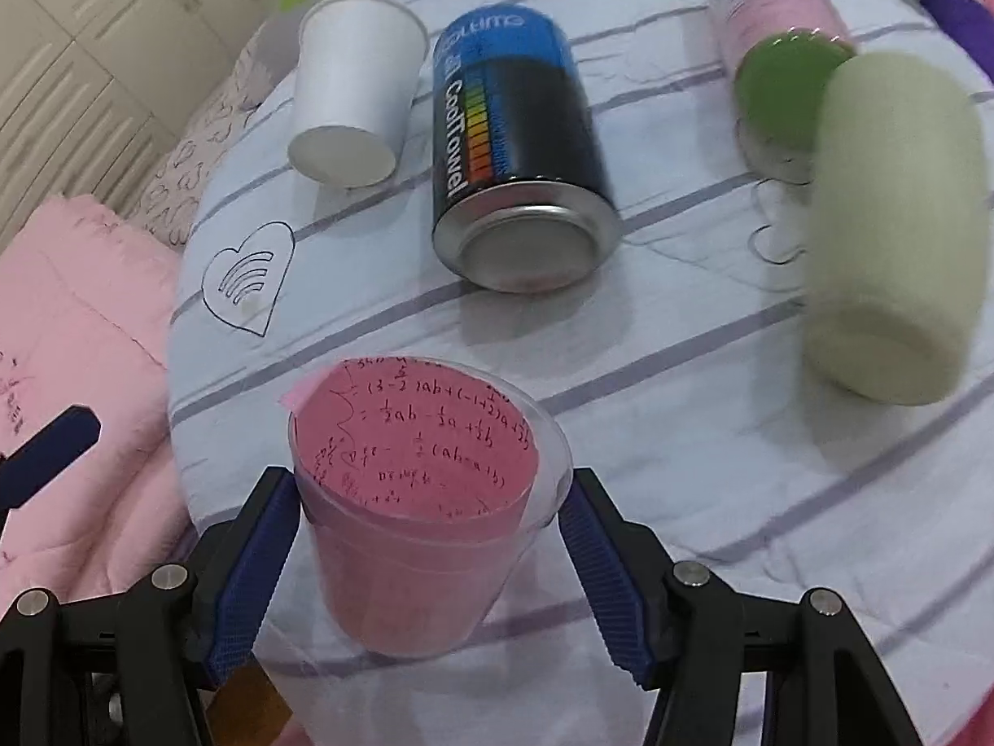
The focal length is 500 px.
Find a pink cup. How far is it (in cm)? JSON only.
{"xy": [415, 559], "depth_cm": 9.5}
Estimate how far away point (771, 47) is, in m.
0.13
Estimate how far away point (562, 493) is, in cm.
10.4
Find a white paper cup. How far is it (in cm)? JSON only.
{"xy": [361, 41], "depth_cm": 20.8}
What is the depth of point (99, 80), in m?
1.25
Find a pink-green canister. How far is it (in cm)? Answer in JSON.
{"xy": [781, 37], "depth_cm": 12.3}
